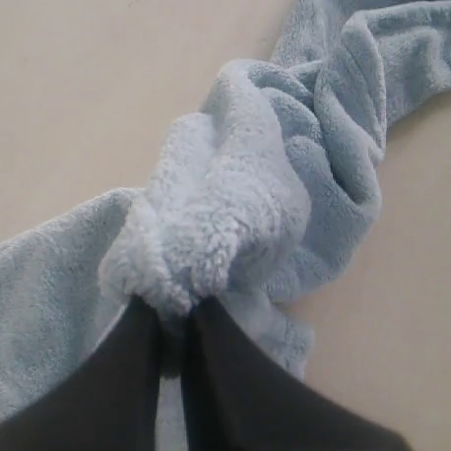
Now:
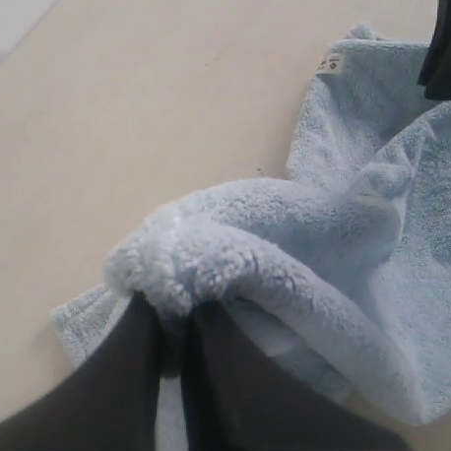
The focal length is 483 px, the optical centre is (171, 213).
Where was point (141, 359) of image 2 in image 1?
on the gripper
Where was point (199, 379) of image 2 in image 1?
on the gripper
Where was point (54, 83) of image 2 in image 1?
out of view
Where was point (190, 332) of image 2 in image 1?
on the gripper
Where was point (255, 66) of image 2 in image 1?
[188, 14]
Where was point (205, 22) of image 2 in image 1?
out of view
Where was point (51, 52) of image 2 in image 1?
out of view
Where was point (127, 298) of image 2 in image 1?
moved
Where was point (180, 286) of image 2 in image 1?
moved
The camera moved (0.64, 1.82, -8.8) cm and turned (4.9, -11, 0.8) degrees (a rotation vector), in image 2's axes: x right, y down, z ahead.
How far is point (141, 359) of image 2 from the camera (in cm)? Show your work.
Match in image 1: it moves with the camera, so can't triangulate
Depth by eye ≈ 8.1 cm
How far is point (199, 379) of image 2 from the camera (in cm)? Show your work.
Match in image 1: it moves with the camera, so can't triangulate
Depth by eye ≈ 8.4 cm
